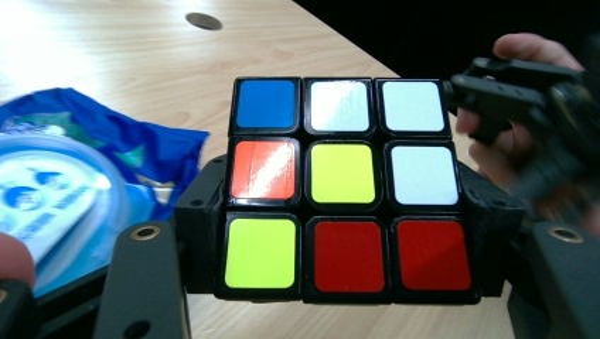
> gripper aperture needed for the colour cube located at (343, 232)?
6.3 centimeters.
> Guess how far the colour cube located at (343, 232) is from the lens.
7.7 centimeters.
